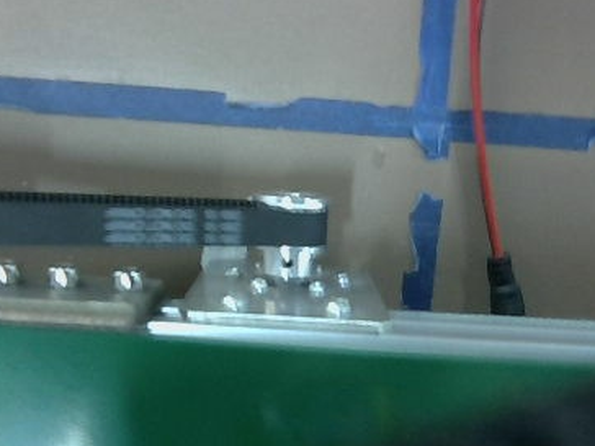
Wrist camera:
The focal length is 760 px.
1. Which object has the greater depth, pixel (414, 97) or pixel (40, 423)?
pixel (414, 97)
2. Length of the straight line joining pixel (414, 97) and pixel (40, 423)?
approximately 0.141 m
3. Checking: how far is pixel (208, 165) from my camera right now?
approximately 0.237 m
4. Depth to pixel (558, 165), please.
approximately 0.238 m
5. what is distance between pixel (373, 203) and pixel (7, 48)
approximately 0.120 m
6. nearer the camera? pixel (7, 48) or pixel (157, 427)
pixel (157, 427)
